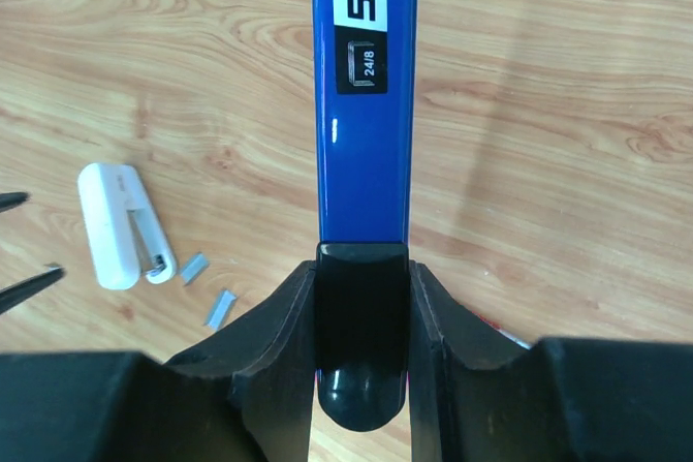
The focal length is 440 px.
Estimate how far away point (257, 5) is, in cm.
33.0
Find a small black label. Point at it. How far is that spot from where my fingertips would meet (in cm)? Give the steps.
Where the fingertips would meet: pixel (342, 273), depth ≈ 14.9 cm
Small black label: pixel (359, 43), depth ≈ 11.0 cm
Forward = object depth − fingertip depth = 11.0 − 14.9 = -3.9 cm
Right of the fingertips ≈ 0.6 cm
Down from the fingertips ≈ -6.2 cm
Total distance = √(forward² + right² + down²) = √((-3.9)² + 0.6² + (-6.2)²) = 7.3 cm
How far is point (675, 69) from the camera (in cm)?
24.4
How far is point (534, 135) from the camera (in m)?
0.27
